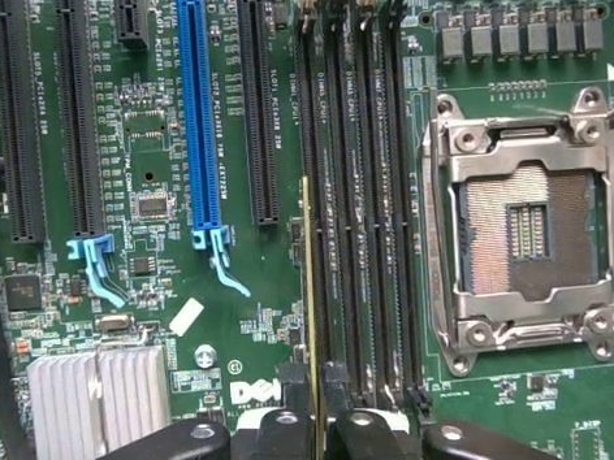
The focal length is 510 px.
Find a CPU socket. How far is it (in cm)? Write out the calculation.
Location: (523, 194)
Edge pixels: (519, 118), (531, 345)
Apparent span = √((531 - 519)² + (345 - 118)²) = 227 px
True span ≈ 8.3 cm
Depth = focal length · true span / apparent span = 510 · 8.3 / 227 = 18.6 cm
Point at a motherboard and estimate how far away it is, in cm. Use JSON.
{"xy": [301, 131], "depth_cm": 18.2}
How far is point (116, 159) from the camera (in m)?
0.180
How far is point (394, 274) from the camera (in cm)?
18.4
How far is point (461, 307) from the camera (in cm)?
18.4
